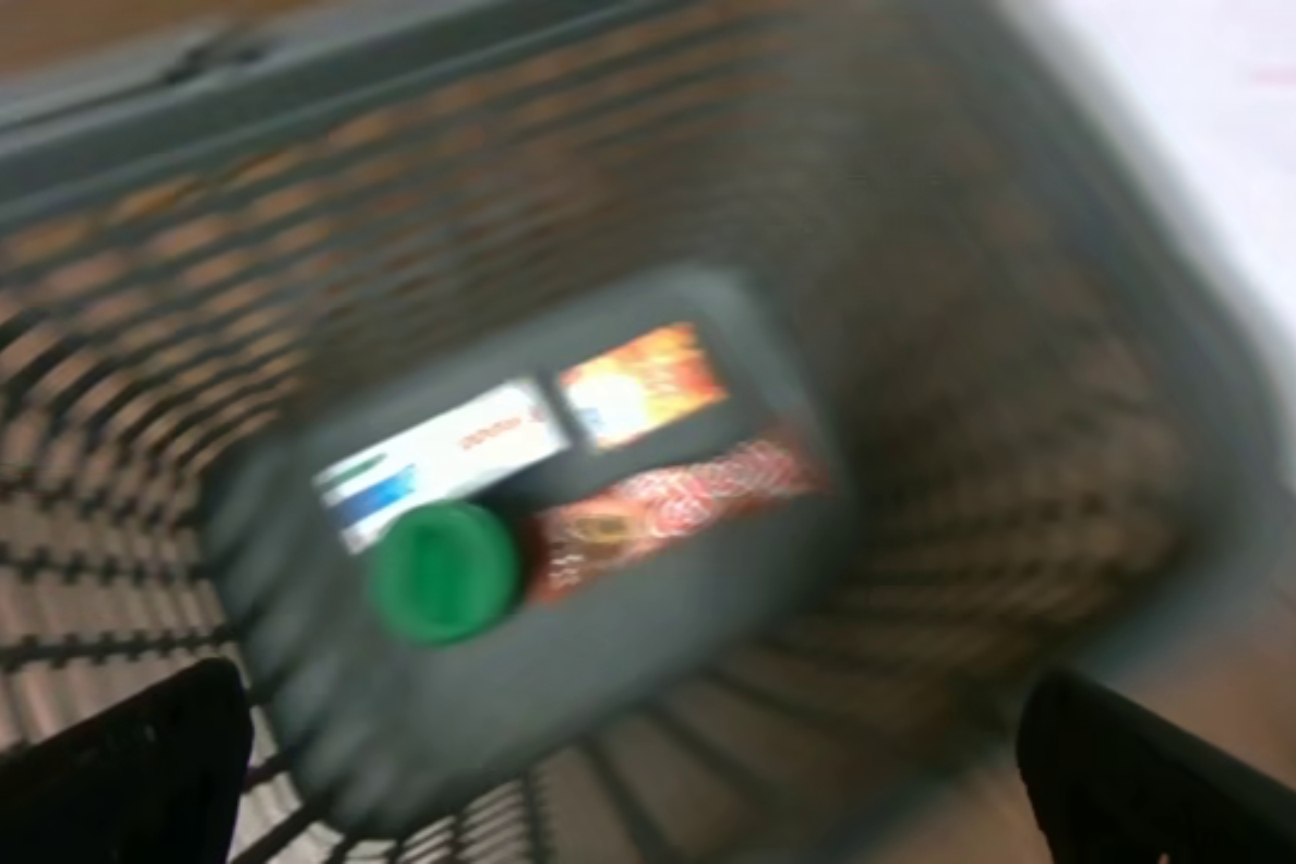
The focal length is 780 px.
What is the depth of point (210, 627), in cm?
38.9
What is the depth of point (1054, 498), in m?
0.326
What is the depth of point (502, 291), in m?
0.428
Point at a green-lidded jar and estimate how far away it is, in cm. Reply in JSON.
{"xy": [440, 560], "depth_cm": 37.5}
